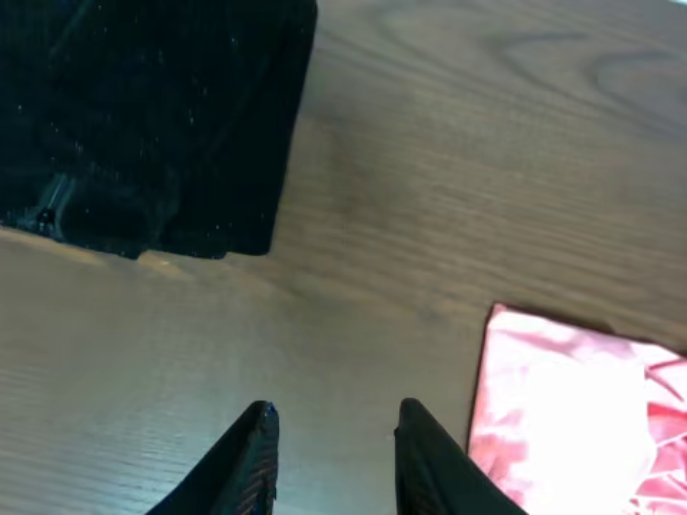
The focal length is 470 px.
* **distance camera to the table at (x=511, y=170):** 38.2 cm
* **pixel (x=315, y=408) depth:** 31.1 cm
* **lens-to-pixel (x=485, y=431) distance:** 32.2 cm
